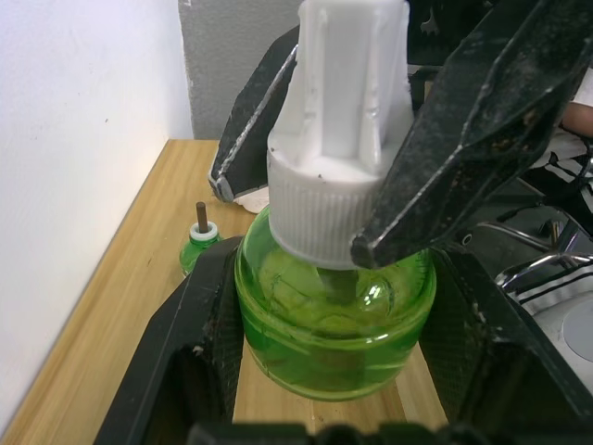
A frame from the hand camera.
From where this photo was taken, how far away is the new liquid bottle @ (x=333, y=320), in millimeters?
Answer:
64 millimeters.
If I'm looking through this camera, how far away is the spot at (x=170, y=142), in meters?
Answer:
Looks like 0.570 meters.
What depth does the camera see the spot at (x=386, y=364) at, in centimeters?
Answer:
About 7.0 centimeters from the camera.
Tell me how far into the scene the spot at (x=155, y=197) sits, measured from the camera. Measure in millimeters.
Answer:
438 millimeters.
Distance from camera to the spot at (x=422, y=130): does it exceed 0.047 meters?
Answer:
Yes.
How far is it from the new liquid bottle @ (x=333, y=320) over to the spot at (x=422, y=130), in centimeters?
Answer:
I'd say 3.6 centimeters.
